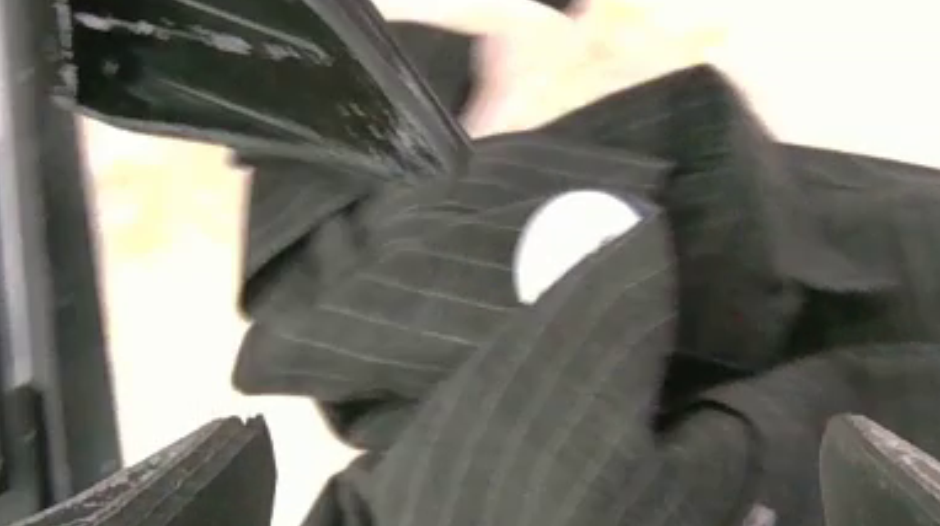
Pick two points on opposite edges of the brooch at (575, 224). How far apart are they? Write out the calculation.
Physical size ≈ 3.5 cm
Endpoints: (513, 272), (613, 196)
Apparent size = √((613 - 513)² + (272 - 196)²) = 126 px
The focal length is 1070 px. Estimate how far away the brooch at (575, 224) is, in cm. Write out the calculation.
Depth = focal length · physical size / apparent size = 1070 · 3.5 / 126 = 29.7 cm
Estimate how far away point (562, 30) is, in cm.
48.5
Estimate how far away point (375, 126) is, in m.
0.22
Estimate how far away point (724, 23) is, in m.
0.47
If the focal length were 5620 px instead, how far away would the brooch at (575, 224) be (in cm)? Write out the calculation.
Depth = focal length · physical size / apparent size = 5620 · 3.5 / 126 = 156.1 cm
